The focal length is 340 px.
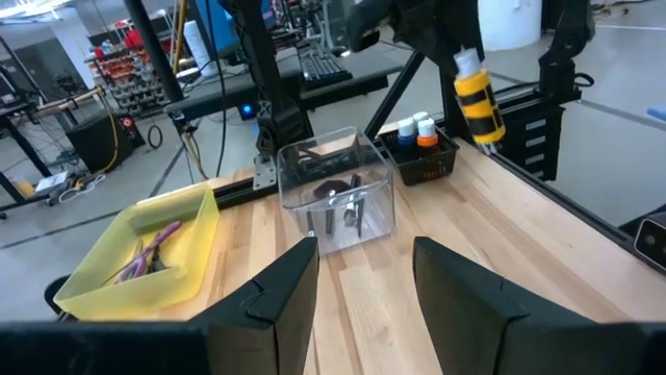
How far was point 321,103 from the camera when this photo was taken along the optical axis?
1117 mm

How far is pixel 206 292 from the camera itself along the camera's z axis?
1.619 feet

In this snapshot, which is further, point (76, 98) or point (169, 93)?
point (76, 98)

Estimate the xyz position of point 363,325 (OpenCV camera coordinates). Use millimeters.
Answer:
(31, 152, 379)

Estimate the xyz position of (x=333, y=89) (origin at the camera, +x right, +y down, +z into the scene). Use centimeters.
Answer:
(-0.8, -32.7, 108.5)

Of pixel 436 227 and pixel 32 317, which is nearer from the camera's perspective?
pixel 436 227

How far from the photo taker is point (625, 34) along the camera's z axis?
3484 millimetres

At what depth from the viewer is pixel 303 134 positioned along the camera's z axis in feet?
2.30

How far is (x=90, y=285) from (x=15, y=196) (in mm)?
4353

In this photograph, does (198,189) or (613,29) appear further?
(613,29)

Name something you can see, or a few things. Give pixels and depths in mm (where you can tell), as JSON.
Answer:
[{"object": "yellow paint bottle", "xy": [481, 104], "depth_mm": 354}, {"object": "black basket", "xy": [437, 165], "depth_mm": 577}, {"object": "clear box", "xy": [335, 198]}]

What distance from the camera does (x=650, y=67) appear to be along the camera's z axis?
2.75m

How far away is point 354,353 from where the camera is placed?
35.2cm

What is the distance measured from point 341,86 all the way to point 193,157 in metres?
0.63

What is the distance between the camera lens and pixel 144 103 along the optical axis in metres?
5.26

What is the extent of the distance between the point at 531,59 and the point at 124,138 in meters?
4.97

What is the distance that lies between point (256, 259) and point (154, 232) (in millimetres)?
286

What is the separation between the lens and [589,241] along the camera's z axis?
39.6cm
